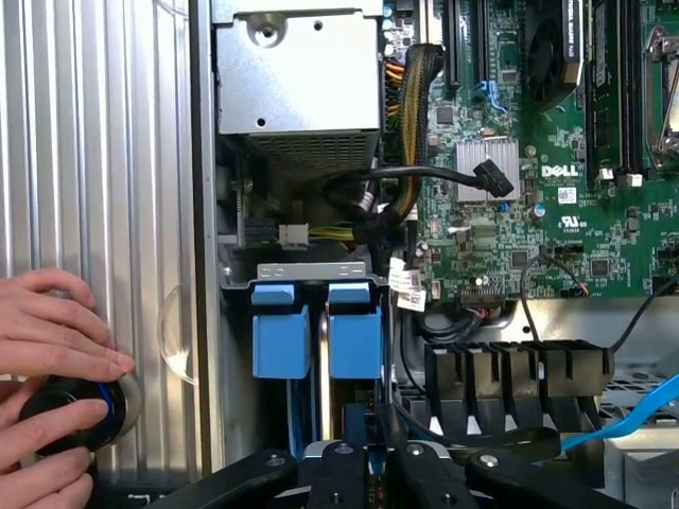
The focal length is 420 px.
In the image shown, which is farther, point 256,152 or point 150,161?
point 150,161

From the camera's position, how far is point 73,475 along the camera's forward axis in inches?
10.13

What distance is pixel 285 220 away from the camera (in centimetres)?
26.2

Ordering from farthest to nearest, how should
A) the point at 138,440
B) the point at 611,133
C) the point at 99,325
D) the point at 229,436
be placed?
1. the point at 138,440
2. the point at 99,325
3. the point at 611,133
4. the point at 229,436

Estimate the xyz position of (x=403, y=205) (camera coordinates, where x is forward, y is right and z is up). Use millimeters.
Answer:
(236, 37, 31)

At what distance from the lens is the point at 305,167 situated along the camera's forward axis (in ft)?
0.723

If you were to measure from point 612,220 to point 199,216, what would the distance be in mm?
293

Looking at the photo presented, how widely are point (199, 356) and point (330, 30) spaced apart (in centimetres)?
13.6

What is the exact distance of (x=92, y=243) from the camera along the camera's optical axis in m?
0.339

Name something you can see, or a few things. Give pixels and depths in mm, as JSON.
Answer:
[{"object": "disk", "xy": [357, 341], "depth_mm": 172}, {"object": "round black knob", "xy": [50, 401], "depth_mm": 284}]

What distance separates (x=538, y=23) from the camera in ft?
0.872

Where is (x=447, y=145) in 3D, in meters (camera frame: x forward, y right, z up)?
(0.306, 0.080, 0.084)

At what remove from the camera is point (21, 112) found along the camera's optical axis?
339mm

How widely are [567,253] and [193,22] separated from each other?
0.918 feet

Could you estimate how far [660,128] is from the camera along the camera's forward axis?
0.300 m

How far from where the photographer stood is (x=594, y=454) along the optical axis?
22.4 centimetres

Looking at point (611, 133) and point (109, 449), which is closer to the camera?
point (611, 133)

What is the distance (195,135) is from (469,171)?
0.204m
